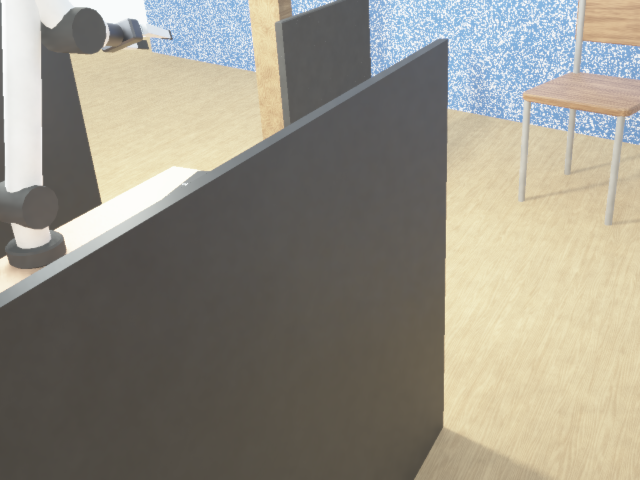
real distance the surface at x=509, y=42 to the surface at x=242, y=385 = 3.4 metres
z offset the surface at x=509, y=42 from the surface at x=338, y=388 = 2.7 metres
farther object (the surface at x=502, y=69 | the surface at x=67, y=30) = The surface at x=502, y=69
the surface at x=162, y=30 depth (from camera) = 1.6 metres
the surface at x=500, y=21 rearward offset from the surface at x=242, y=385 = 2.9 metres
